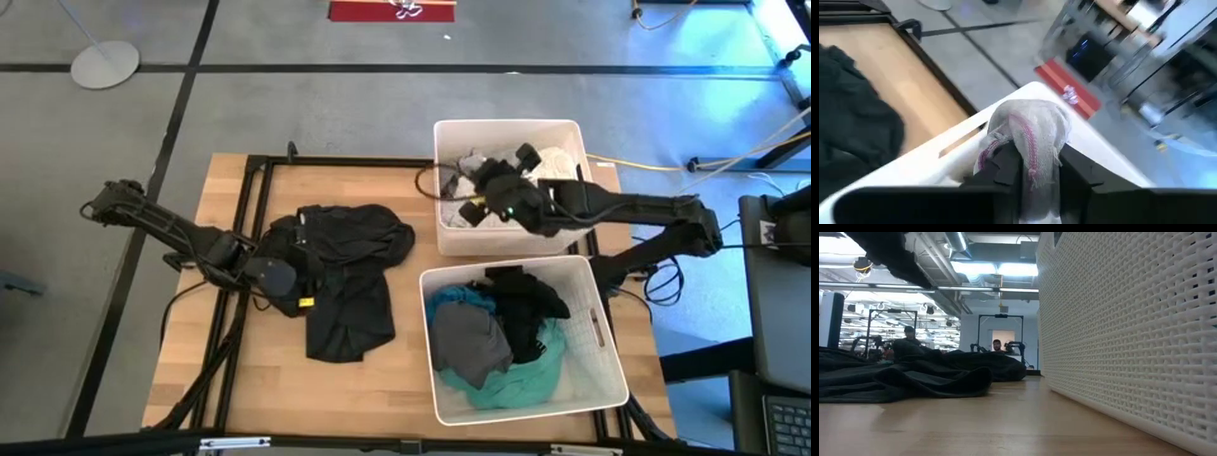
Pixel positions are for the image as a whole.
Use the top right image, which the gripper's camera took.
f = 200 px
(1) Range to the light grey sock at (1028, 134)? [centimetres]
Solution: 8
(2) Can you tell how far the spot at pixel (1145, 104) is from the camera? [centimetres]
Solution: 288
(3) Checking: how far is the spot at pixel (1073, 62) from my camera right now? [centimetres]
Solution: 269
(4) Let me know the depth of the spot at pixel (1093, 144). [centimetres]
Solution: 31
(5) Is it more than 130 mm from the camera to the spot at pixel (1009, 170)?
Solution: no
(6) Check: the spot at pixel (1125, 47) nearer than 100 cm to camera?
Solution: no
